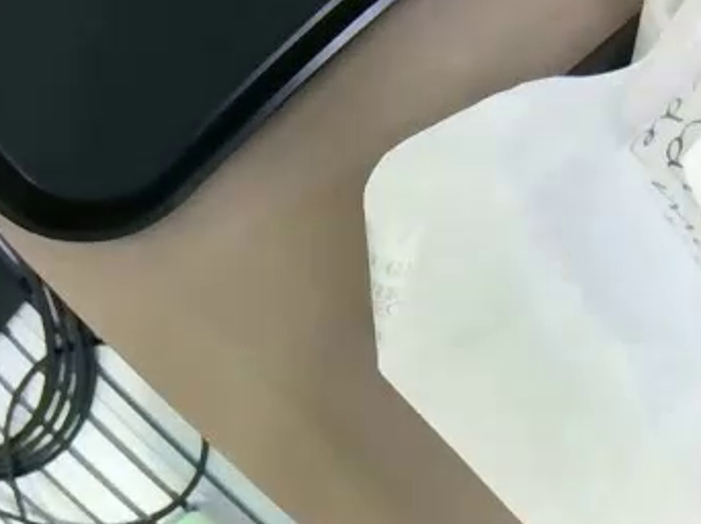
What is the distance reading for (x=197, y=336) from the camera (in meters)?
0.258

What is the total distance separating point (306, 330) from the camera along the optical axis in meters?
0.253

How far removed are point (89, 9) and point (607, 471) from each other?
0.777 ft

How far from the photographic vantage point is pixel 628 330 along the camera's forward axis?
0.744 ft

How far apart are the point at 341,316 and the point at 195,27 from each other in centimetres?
10.7

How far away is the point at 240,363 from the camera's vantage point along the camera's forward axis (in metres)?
0.259

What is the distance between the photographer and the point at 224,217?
0.248 metres

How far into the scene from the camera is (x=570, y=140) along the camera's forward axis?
0.705 feet

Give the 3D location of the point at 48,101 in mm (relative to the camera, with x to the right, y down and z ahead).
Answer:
(-104, -58, 243)

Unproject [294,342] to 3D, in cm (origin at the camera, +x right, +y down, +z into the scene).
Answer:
(-1.9, 2.7, 25.5)

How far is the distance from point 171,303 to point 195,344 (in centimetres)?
1.7

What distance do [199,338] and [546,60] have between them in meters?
0.149

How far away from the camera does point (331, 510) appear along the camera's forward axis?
264 millimetres

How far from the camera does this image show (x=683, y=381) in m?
0.230

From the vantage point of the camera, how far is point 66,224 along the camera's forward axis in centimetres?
24.9

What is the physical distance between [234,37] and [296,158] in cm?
4.4

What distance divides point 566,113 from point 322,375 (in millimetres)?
119

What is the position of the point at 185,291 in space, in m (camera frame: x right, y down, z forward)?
(-0.057, 0.009, 0.256)
